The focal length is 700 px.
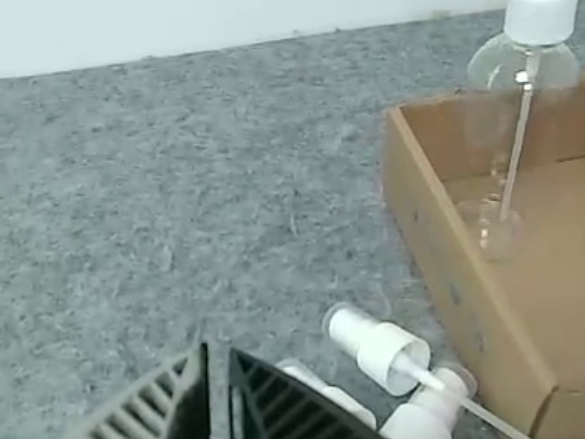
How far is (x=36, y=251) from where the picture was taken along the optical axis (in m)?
0.336

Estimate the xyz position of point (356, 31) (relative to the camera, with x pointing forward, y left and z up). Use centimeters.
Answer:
(45.6, -4.1, 12.1)

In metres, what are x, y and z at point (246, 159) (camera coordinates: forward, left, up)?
(0.372, 0.024, 0.032)

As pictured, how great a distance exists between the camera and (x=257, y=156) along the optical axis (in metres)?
0.373

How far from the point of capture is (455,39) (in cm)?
44.3

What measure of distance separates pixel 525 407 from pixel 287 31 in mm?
326

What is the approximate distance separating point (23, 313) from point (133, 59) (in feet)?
0.738

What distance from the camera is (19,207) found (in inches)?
14.00

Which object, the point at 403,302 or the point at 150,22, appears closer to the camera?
the point at 403,302

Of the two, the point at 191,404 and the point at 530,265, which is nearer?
the point at 191,404

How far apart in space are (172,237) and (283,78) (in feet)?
0.444

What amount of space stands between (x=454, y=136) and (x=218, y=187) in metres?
0.121

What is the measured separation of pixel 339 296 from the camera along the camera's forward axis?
1.021 ft

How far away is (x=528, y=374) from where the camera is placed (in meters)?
0.228

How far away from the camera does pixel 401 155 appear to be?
320mm

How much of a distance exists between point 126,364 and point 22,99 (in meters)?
0.205

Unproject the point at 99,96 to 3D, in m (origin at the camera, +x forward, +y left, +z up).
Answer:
(0.417, 0.114, 0.073)

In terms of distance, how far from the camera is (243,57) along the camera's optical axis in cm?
43.8

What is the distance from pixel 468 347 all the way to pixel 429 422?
1.64 inches

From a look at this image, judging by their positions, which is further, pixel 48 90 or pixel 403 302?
pixel 48 90

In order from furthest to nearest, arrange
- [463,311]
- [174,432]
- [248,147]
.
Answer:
[248,147] > [463,311] > [174,432]

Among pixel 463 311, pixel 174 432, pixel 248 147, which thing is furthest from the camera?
pixel 248 147

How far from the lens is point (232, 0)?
18.18 inches
